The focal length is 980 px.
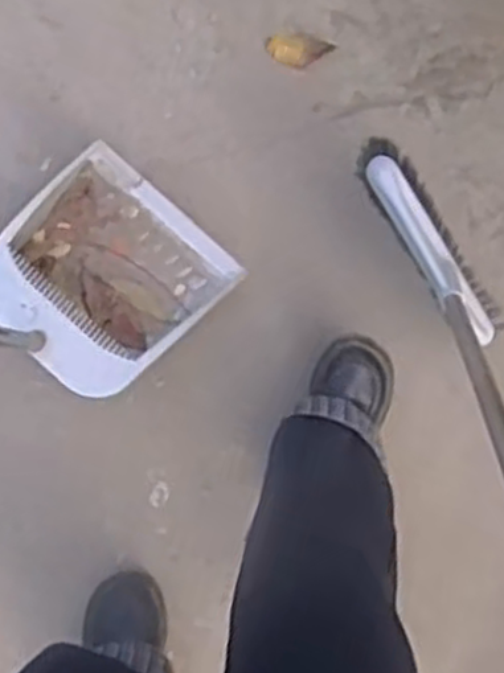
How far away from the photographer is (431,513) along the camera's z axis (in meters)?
1.437

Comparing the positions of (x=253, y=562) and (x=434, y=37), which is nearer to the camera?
(x=253, y=562)

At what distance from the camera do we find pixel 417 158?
1.456 m

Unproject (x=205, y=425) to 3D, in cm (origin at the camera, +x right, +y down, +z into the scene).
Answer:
(-6.6, 12.5, 141.2)

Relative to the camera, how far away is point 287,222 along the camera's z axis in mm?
1433

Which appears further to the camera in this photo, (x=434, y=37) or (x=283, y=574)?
(x=434, y=37)

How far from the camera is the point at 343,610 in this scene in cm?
79.1

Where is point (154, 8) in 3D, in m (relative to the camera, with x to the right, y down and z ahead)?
(-0.143, -0.481, 1.413)

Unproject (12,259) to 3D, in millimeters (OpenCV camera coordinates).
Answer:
(-308, -99, 1256)

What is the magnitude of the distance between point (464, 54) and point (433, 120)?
0.117 metres

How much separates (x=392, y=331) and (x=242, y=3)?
20.85 inches

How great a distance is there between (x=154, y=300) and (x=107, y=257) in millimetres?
89

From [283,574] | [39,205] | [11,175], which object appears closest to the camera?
[283,574]

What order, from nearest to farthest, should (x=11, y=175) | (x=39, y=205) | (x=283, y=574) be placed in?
(x=283, y=574)
(x=39, y=205)
(x=11, y=175)

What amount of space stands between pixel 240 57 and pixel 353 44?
171mm

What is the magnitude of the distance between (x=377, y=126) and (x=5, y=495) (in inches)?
29.90

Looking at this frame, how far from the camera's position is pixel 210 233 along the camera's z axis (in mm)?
1408

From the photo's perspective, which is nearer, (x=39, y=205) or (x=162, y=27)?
(x=39, y=205)

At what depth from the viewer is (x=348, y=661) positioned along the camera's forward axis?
75.7 cm

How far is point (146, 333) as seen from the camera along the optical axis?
1341 mm

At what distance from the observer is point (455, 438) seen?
1419 mm

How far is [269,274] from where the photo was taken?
4.679 feet

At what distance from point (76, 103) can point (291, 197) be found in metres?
0.344
